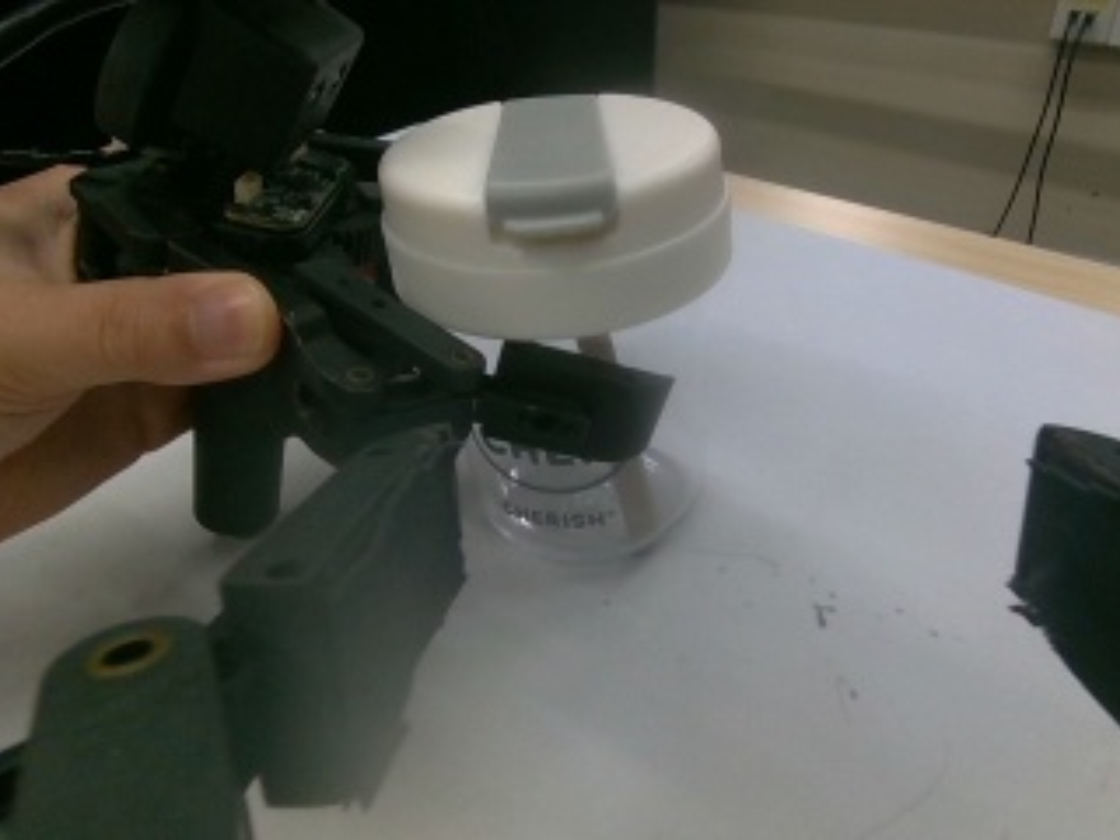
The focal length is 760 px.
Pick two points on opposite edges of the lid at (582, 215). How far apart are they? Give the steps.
Real size ≈ 7.5 cm
Endpoints: (383, 229), (725, 206)
Apparent size = √((725 - 383)² + (229 - 206)²) = 343 px
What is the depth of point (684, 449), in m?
0.267
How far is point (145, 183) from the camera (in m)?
0.158
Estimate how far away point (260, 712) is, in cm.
6.5
